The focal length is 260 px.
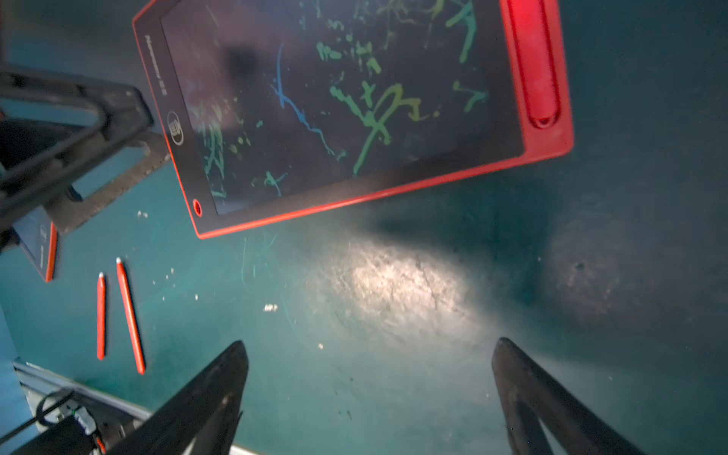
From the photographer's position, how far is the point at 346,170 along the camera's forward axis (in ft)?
0.446

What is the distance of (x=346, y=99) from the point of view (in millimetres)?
128

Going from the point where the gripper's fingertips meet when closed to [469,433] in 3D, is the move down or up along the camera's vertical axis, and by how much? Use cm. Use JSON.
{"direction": "down", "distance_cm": 5.9}

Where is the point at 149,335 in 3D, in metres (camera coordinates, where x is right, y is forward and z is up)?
(-0.208, 0.248, -0.110)

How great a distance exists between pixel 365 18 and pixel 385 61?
21mm

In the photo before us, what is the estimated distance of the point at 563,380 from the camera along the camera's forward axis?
4.50 inches

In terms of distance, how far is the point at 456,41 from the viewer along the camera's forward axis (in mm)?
106

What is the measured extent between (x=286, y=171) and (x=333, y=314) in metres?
0.085

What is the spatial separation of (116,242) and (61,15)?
0.591ft

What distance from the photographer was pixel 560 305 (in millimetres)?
109

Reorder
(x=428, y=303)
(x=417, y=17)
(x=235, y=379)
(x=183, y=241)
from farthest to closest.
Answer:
(x=183, y=241) > (x=428, y=303) > (x=417, y=17) > (x=235, y=379)

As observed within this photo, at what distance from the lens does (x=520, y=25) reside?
0.097m

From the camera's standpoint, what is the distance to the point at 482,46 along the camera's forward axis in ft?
0.339

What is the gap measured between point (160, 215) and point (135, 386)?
0.208 metres

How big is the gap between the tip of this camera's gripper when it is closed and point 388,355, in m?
0.059

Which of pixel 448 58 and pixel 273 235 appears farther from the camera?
pixel 273 235

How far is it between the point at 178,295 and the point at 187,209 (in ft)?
0.254

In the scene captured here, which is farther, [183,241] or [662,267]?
[183,241]

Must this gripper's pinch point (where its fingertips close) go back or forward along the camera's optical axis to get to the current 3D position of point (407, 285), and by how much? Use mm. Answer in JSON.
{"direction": "forward", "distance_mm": 41}

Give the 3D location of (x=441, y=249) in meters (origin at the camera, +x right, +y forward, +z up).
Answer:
(0.038, 0.125, -0.016)

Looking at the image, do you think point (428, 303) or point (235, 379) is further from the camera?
point (428, 303)

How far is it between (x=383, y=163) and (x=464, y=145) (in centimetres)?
3.8

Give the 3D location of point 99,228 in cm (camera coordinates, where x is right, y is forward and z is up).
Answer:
(-25.6, 24.7, -1.2)

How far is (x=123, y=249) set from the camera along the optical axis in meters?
0.237

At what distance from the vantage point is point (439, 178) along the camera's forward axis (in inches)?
4.68

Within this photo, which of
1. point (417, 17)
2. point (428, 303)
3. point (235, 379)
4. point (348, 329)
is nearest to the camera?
point (235, 379)

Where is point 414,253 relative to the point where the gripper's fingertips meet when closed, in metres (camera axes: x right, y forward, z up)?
(0.021, 0.036, 0.033)
